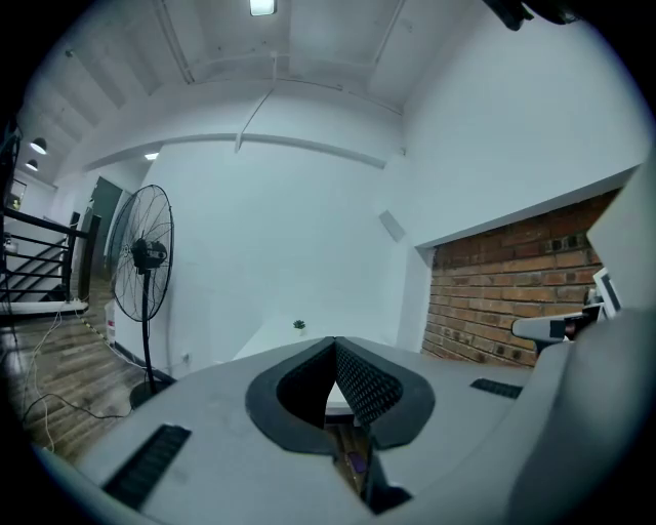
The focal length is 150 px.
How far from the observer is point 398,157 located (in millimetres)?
1030

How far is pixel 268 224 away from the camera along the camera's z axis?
95.5cm

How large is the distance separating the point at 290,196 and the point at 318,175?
265 mm

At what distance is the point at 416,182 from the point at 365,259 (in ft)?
2.288

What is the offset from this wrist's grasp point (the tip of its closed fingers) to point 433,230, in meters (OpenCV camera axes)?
(0.572, -0.242, 0.673)

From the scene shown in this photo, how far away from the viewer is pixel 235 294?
0.874m

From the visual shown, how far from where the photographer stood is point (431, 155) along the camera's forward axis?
0.819m

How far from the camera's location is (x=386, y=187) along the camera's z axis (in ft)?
3.508

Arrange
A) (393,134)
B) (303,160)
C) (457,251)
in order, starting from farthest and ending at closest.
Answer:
(393,134), (303,160), (457,251)

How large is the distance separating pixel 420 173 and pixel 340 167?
1.962 ft

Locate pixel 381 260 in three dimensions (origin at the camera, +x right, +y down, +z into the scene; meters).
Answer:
(0.354, -0.015, 1.057)

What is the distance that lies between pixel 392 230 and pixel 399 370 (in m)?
1.107

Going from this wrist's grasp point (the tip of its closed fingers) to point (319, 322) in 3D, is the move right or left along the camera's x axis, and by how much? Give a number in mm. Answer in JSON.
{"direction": "left", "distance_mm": 84}

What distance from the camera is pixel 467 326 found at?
0.574 m

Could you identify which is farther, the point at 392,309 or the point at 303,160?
the point at 303,160

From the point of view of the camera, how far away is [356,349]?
0.082m

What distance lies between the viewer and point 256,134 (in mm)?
946

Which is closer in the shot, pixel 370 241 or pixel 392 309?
pixel 392 309

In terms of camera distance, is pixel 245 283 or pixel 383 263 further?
pixel 383 263

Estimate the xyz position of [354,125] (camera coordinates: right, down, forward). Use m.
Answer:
(0.200, -1.214, 1.092)

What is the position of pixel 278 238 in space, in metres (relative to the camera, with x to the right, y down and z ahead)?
(-0.340, -0.159, 0.957)

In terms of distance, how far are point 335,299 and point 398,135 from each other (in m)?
1.593

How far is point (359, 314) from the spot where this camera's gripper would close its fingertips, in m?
0.941

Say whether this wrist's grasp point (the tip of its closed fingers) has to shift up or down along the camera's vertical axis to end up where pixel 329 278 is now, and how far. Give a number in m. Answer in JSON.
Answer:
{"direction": "down", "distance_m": 0.045}

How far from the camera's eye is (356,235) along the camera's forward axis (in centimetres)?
104.6

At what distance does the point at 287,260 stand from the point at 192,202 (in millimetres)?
872

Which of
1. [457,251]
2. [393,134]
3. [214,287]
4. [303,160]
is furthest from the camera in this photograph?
[393,134]
